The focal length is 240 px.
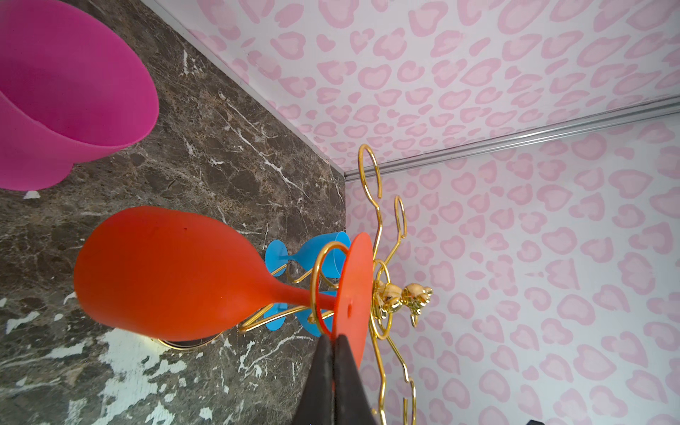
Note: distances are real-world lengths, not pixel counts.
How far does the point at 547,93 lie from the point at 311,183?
63.1 centimetres

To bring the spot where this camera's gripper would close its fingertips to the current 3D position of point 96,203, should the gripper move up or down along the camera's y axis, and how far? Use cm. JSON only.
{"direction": "up", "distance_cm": 5.9}

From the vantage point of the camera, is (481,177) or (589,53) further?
(481,177)

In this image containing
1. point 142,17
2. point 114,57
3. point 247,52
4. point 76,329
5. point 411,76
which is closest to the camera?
point 114,57

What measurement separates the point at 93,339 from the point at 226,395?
21.8 cm

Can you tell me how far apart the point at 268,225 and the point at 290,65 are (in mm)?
319

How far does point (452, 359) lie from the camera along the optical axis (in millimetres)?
719

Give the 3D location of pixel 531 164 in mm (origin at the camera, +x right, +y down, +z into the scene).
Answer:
(601, -135, 719)

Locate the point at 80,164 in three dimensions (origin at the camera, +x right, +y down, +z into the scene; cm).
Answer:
(-28.1, -4.9, 26.6)

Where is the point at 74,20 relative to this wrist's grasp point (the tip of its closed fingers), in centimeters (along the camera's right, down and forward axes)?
(-16.8, -16.8, 6.0)

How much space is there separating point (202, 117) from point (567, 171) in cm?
93.0

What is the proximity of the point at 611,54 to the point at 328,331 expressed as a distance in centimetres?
77.4

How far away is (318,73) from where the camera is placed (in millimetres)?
519

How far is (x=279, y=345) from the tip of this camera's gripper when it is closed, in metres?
0.480

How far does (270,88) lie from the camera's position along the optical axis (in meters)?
0.552

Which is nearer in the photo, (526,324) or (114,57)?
(114,57)

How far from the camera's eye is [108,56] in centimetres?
17.7

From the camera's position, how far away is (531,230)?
69.0 cm

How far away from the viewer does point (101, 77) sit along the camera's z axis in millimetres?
186

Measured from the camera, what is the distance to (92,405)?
0.830 ft

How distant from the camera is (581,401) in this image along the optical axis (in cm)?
57.9

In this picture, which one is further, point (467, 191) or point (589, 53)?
point (467, 191)

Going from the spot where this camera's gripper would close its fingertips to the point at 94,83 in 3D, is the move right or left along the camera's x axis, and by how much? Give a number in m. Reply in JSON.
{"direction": "left", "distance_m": 0.189}

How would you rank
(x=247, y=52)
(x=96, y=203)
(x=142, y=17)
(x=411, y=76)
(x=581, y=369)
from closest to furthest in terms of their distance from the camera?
(x=96, y=203)
(x=142, y=17)
(x=247, y=52)
(x=411, y=76)
(x=581, y=369)

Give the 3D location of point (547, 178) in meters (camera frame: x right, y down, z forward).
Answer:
(0.629, -0.091, 0.694)

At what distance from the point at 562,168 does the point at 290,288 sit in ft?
2.946

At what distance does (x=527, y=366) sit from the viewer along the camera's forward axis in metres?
0.637
